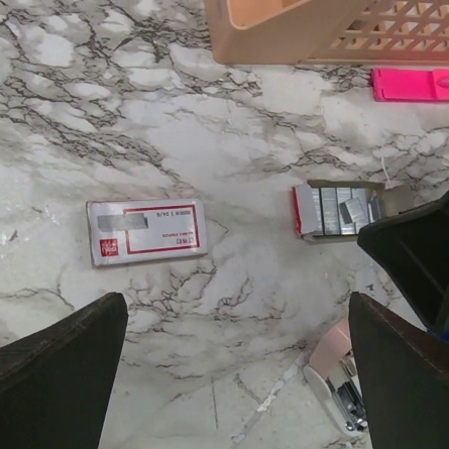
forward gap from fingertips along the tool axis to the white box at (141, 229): 9.3 cm.
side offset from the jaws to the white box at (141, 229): 6.0 cm to the left.
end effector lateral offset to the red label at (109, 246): 7.7 cm to the left.
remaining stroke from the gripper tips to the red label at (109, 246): 8.1 cm.
